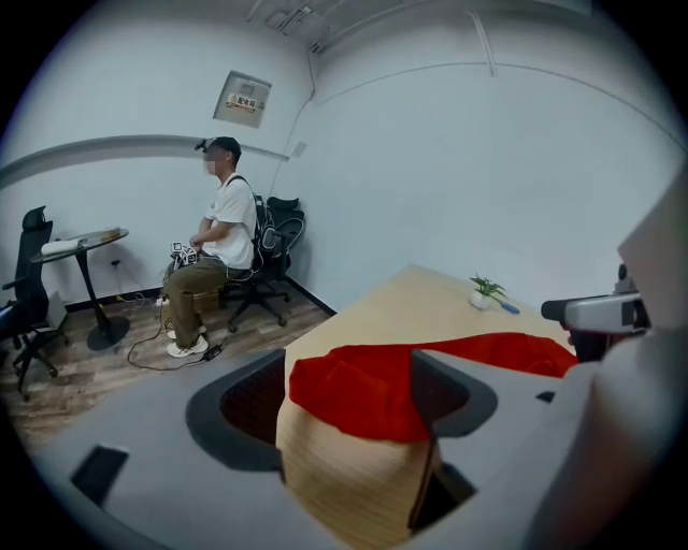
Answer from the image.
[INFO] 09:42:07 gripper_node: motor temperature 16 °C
The spot at (355, 392) — depth?
Answer:
13.5 cm
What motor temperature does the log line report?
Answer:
16 °C
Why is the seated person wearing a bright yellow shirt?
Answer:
The shirt is white, not yellow
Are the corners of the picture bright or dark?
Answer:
Dark, nearly black
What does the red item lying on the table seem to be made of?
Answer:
Soft fabric
Distance, the spot at (355, 392) to the point at (304, 276)?
Answer:
163.9 cm
